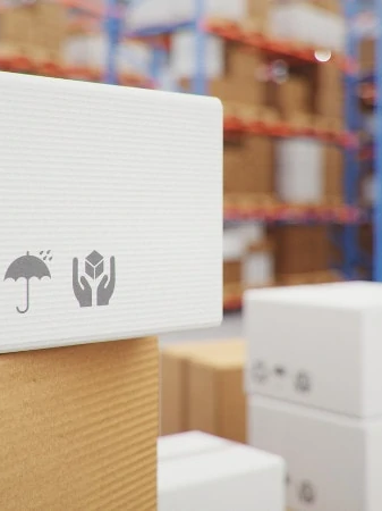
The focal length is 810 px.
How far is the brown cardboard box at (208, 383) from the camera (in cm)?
263.7
